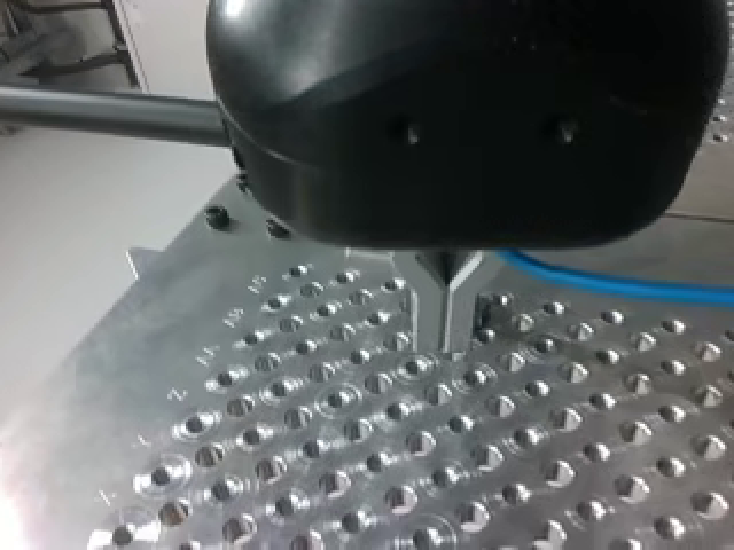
Depth-wise, which is further back, the surface at x=264, y=516 or the surface at x=723, y=340? The surface at x=723, y=340
Estimate the distance from the camera to the surface at x=480, y=450. Around 201 mm
I need to know which is nearer the camera, the surface at x=152, y=473 or the surface at x=319, y=315. The surface at x=152, y=473
I want to know how far the surface at x=414, y=358 is from the camera. Around 234 mm
Does the surface at x=111, y=358 lie beyond 100 mm of the camera? (Y/N) Y
